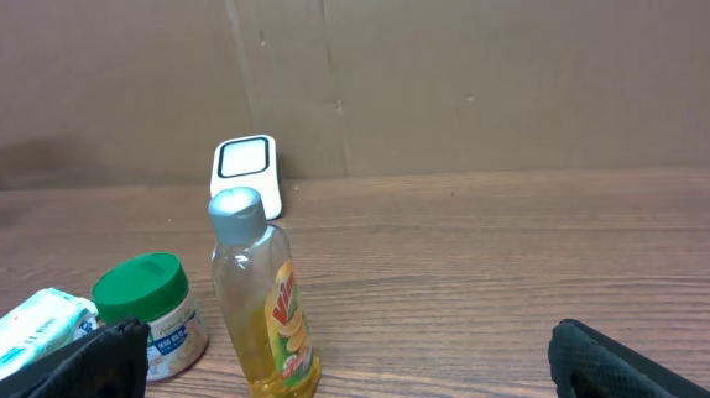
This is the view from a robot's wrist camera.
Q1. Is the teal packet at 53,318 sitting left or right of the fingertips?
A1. The teal packet at 53,318? left.

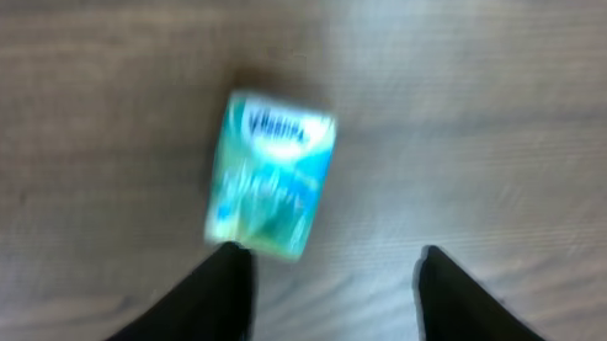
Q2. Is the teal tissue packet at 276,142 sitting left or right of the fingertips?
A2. The teal tissue packet at 276,142? left.

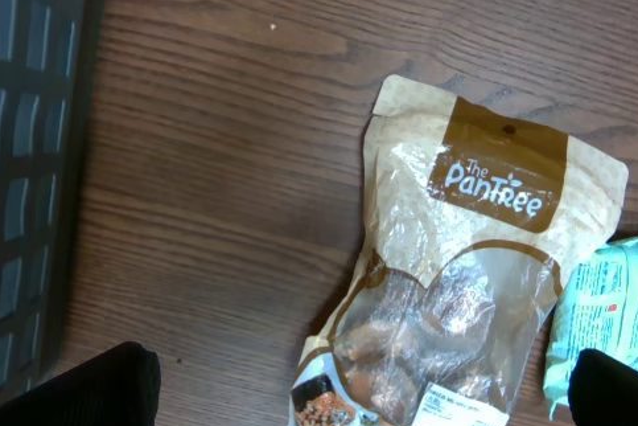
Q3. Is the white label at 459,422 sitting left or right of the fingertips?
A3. The white label at 459,422? right.

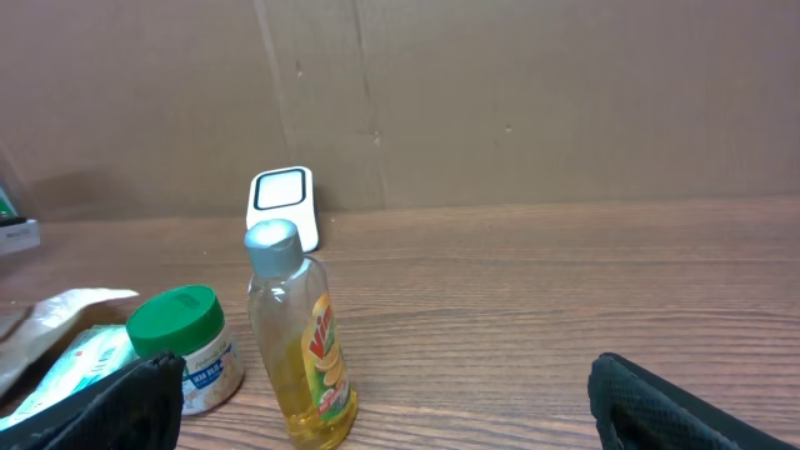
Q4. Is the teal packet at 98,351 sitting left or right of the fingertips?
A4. The teal packet at 98,351? left.

